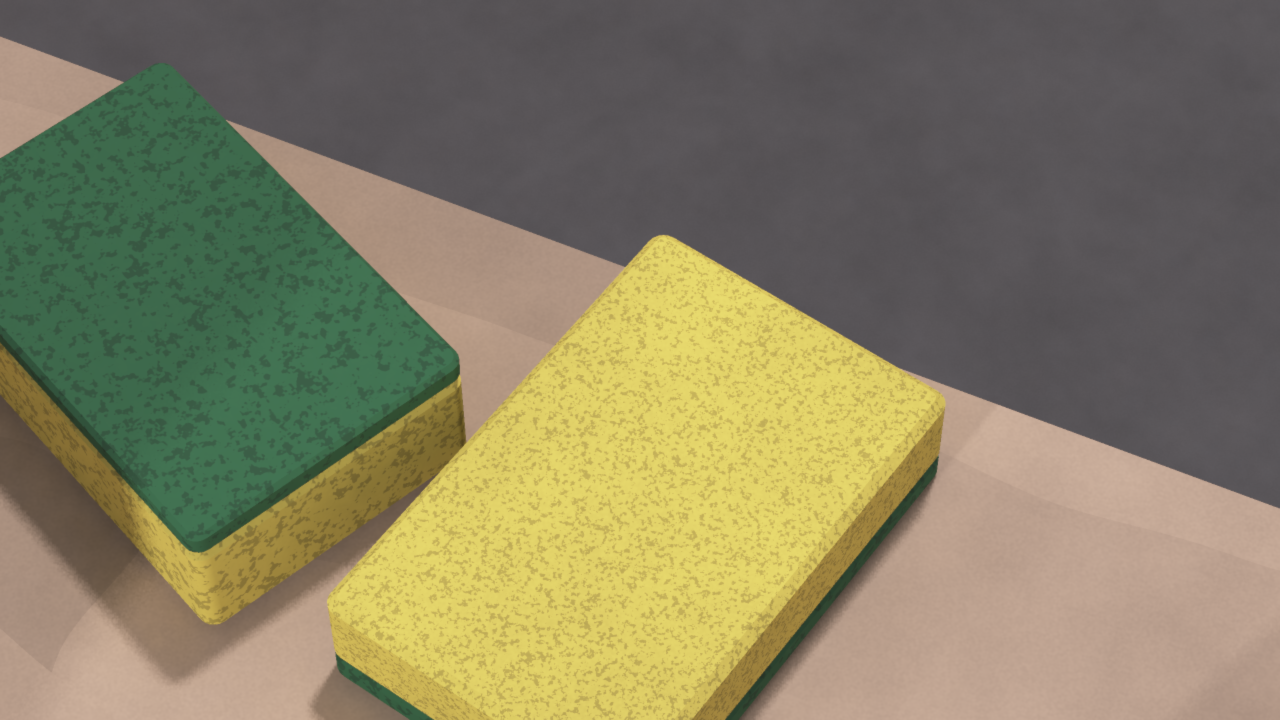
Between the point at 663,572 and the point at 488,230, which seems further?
the point at 488,230

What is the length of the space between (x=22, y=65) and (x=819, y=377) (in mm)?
198

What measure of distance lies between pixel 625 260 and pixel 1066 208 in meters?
0.231

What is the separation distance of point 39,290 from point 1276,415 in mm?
1096

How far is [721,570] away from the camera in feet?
2.037

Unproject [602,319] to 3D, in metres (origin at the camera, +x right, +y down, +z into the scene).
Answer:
(-0.007, -0.008, 0.654)

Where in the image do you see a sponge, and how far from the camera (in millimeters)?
(643, 512), 628 millimeters

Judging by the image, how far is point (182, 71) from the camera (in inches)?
70.26

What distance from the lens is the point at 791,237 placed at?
172.0cm

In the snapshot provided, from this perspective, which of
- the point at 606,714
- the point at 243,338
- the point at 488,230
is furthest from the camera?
the point at 488,230

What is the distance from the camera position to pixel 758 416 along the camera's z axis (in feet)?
2.101

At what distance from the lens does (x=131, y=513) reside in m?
0.640

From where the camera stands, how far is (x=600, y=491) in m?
0.631

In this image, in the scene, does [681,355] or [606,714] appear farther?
[681,355]

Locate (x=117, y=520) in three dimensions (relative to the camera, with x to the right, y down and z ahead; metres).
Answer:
(-0.102, 0.031, 0.653)

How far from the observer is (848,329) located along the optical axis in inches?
66.41

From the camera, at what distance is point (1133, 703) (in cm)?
63.4

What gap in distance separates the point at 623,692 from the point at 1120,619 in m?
0.104
